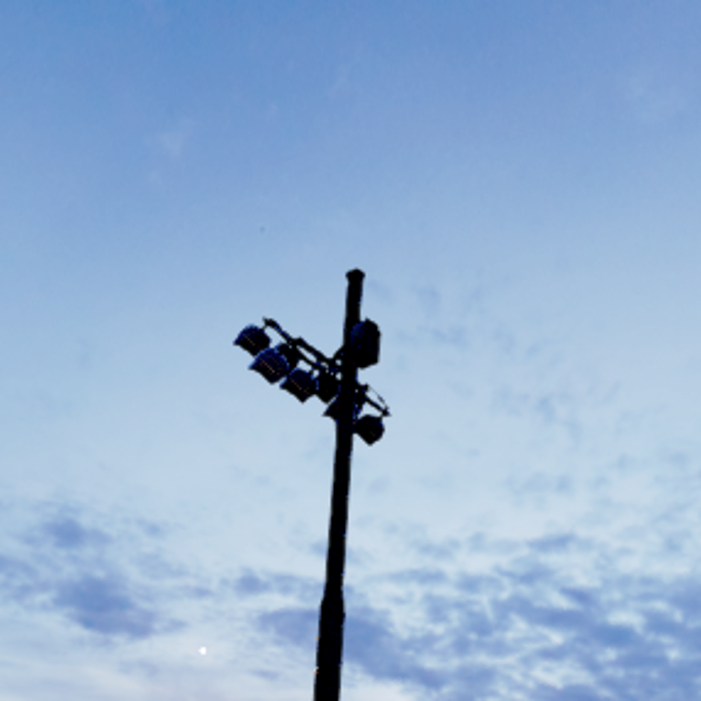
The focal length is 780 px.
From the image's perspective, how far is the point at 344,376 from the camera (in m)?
12.3

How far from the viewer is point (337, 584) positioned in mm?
10265

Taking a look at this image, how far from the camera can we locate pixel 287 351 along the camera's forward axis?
1278 cm

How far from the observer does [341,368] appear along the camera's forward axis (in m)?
12.4
